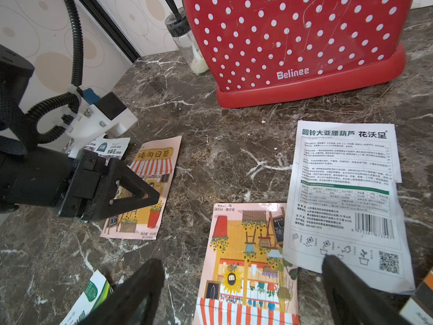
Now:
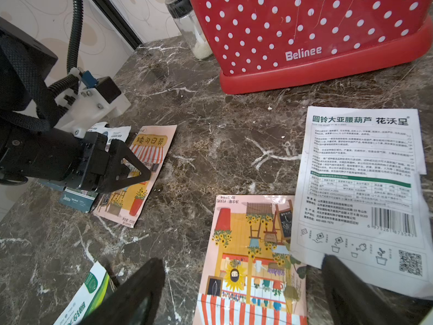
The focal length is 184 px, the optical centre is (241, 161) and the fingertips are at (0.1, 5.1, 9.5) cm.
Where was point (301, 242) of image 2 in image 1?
[292, 246]
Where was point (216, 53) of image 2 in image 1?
[213, 72]
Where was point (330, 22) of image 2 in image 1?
[316, 48]
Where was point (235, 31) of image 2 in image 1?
[231, 53]
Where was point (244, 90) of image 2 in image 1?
[239, 104]
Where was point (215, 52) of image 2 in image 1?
[212, 70]
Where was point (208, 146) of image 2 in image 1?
[205, 157]
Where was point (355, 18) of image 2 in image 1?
[337, 45]
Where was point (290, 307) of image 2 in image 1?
[283, 306]
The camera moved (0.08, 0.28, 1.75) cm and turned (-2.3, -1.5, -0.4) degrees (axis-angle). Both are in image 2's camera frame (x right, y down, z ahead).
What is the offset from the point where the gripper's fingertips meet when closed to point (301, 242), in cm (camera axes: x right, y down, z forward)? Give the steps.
Same point in image 1: (292, 246)
Lens distortion: small
Corrected for the turn = (292, 246) rotated by (2.3, 1.5, 0.4) degrees = (296, 238)
Shift in x = 296 - 301 = -5 px, too small to triangulate
Depth ≈ 17.6 cm
Right of the camera ≈ 5.7 cm
Down from the camera ≈ 7.2 cm
Offset = (right, down, depth) - fingertips = (5.7, 7.2, 17.6) - (0.1, 5.1, 9.5) = (5.6, 2.1, 8.1) cm
Between the fingers? no
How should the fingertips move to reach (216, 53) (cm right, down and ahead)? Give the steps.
Same point in image 1: (213, 72)
Lens distortion: small, but non-square pixels can throw off triangulation
Depth ≈ 25.9 cm
Right of the camera ≈ -3.6 cm
Down from the camera ≈ -14.2 cm
Offset = (right, down, depth) - fingertips = (-3.6, -14.2, 25.9) - (0.1, 5.1, 9.5) = (-3.7, -19.3, 16.4) cm
Between the fingers? no
